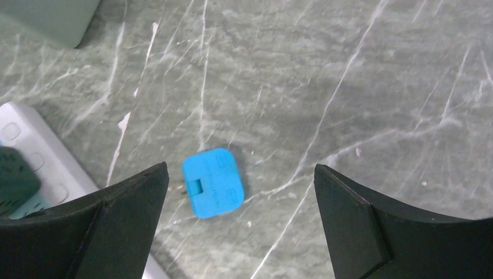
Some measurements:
- From the camera's view, is it false that the white power strip is to the right of the gripper?
= yes
- Gripper yanks the white power strip sideways, camera view: which way does it go, right or left?
= right
